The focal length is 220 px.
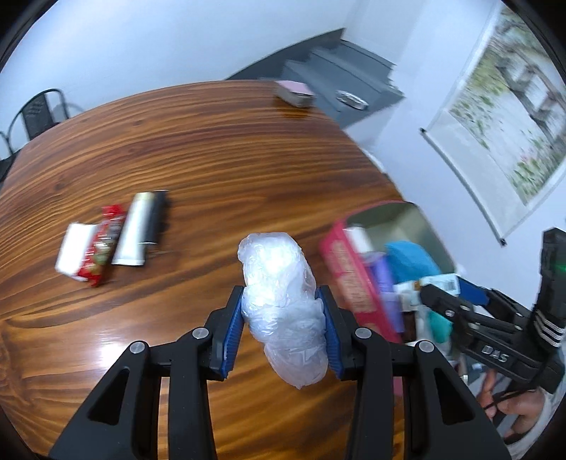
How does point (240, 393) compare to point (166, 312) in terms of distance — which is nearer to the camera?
point (240, 393)

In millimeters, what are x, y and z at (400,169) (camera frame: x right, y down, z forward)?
(803, -442, 1233)

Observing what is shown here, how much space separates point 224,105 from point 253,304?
1.659 feet

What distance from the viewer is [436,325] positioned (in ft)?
0.69

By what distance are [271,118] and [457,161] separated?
1.06m

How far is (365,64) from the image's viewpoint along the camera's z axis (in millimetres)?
1193

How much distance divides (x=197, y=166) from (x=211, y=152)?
4.3cm

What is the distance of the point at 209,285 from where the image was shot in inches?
9.13

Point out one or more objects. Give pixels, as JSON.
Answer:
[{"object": "hanging scroll painting", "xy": [502, 120]}]

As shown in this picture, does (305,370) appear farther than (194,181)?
No

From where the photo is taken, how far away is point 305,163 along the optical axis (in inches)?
15.02

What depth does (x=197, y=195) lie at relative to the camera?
0.29 meters

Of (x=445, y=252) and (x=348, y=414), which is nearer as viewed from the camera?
(x=348, y=414)

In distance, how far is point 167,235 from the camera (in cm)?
25.1

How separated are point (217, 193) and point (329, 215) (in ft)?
0.56

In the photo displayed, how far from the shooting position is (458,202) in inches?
34.54

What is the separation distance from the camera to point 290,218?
30.6cm

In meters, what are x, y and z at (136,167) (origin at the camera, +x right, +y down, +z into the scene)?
(-0.241, -0.115, 0.296)
